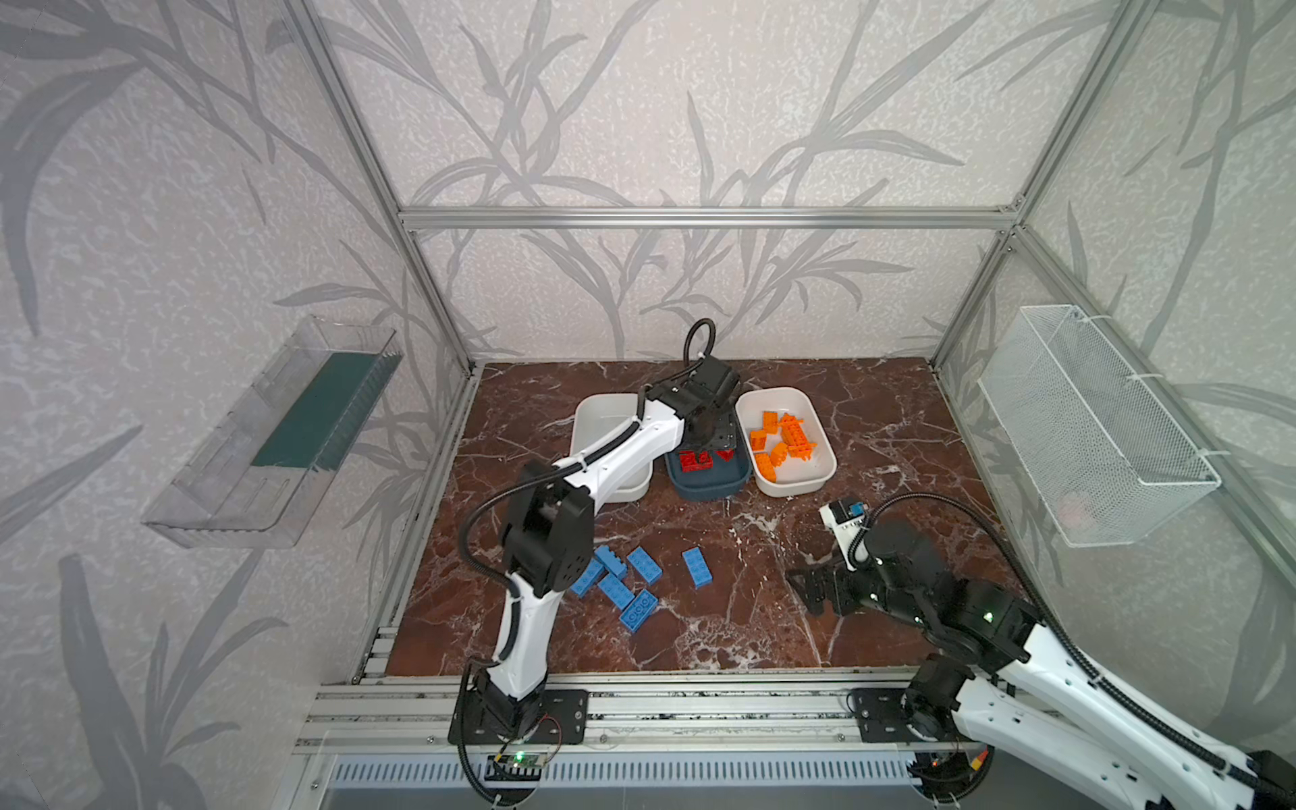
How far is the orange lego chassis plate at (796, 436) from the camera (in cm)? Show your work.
Endpoints: (783, 413), (808, 459)
Physical span: about 11.1 cm
Span in pixels = sqrt((808 - 783)^2 + (459 - 413)^2) = 52 px
Focal length: about 500 px
Depth = focal length * physical span / span in pixels = 500 * 11.1 / 52 = 106.7 cm
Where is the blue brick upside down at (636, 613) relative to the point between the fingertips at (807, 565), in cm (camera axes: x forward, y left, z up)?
8.3, 26.7, -10.8
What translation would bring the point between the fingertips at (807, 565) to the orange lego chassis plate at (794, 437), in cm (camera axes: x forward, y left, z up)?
28.4, -4.5, 17.6
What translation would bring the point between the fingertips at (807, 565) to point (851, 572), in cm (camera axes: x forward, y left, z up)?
-9.6, -3.4, 2.1
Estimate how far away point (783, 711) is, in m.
0.763
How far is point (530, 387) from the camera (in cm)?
118.7
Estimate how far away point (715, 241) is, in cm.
102.9
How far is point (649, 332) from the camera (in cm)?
121.0
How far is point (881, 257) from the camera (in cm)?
105.6
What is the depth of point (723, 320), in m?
1.186
